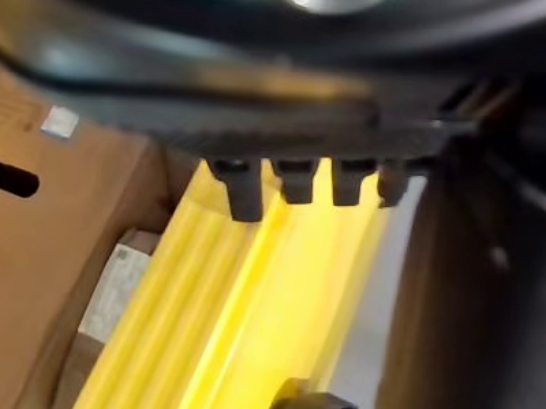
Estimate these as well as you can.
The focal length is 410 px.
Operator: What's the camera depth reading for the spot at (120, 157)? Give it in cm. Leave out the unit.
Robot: 48.0
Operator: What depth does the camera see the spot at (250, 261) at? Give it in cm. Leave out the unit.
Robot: 17.9
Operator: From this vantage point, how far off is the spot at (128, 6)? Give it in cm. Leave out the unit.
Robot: 4.8
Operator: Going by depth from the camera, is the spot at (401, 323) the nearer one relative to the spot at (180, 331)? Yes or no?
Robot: yes
